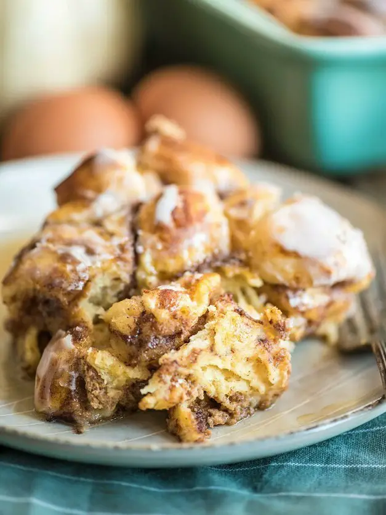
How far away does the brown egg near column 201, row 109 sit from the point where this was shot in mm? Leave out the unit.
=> 426
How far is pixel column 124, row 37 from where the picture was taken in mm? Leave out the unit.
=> 476
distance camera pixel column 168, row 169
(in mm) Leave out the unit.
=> 334
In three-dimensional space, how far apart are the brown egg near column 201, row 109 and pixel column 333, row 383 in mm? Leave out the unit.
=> 163
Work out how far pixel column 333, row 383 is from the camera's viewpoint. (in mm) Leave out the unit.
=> 298
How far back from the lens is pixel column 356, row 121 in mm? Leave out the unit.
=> 412
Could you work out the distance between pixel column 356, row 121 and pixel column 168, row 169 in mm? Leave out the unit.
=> 109
